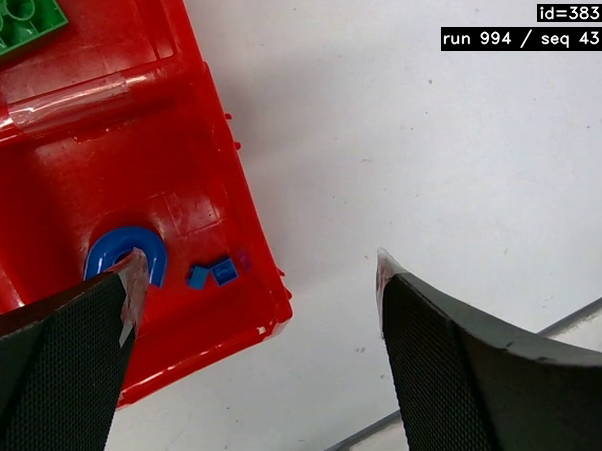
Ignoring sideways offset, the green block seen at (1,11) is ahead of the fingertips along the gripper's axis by 117 millimeters.
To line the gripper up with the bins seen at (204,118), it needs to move 28 millimeters to the left.
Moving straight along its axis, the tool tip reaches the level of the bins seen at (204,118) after 73 millimeters.
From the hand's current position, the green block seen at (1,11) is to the left.
